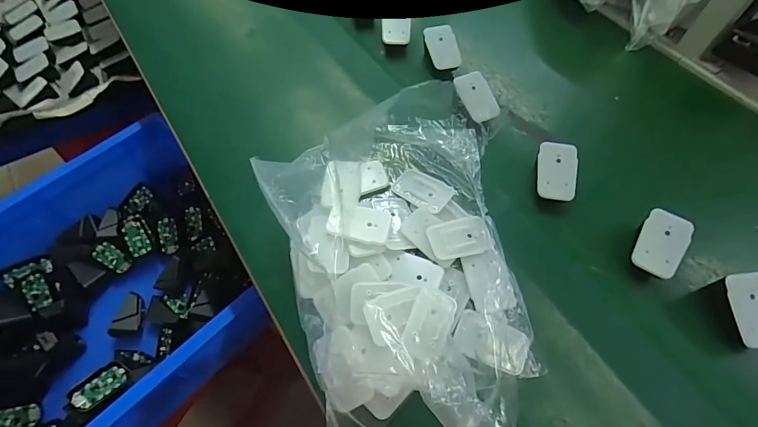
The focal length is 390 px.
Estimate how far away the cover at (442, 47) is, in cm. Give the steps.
Edge pixels: (435, 26), (449, 69)
True span ≈ 6.5 cm
Apparent span = √((449 − 435)² + (69 − 26)²) = 45 px
Distance from the camera = focal length × true span ÷ apparent span = 390 × 6.5 ÷ 45 = 56.3 cm
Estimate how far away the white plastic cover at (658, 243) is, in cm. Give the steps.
Edge pixels: (675, 214), (649, 273)
True span ≈ 6.8 cm
Apparent span = √((675 − 649)² + (273 − 214)²) = 64 px
Distance from the camera = focal length × true span ÷ apparent span = 390 × 6.8 ÷ 64 = 41.4 cm
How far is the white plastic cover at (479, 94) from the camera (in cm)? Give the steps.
Edge pixels: (465, 74), (489, 120)
True span ≈ 6.9 cm
Apparent span = √((489 − 465)² + (120 − 74)²) = 52 px
Distance from the camera = focal length × true span ÷ apparent span = 390 × 6.9 ÷ 52 = 51.8 cm
